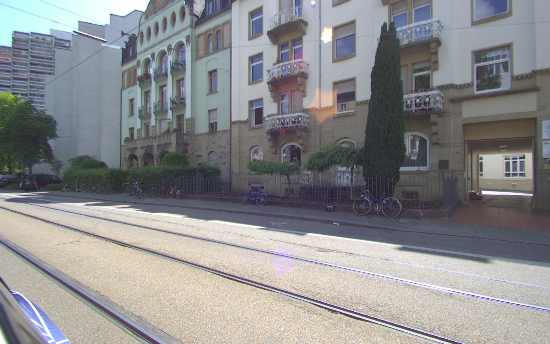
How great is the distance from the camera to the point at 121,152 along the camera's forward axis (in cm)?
3620

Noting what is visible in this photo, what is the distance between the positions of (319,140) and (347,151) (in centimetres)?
643

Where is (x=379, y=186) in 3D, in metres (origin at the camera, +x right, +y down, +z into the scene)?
(4.06, 0.55, 11.42)

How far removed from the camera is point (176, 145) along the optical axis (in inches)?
1015

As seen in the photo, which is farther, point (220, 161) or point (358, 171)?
point (220, 161)

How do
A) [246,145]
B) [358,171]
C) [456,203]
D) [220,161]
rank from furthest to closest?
[220,161] → [246,145] → [358,171] → [456,203]

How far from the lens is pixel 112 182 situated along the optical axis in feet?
80.1

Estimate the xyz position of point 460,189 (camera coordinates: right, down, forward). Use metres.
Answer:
(8.94, 0.82, 14.20)

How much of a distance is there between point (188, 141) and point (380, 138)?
64.6 ft

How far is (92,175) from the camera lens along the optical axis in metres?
26.6

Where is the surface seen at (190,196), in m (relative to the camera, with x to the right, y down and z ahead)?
(-5.17, 1.49, 17.76)

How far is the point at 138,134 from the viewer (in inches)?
1289

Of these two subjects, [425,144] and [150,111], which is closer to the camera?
[425,144]

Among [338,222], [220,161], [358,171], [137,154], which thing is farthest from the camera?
[137,154]

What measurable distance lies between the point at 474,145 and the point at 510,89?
15.5 ft

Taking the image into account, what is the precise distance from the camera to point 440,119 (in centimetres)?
1475

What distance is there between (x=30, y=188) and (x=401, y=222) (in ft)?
129

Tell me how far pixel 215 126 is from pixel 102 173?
10931 millimetres

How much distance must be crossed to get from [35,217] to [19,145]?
3861 cm

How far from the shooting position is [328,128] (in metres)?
18.9

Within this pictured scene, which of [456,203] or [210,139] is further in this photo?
[210,139]

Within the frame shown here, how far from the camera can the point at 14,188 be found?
3823 cm

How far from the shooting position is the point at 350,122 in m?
18.0
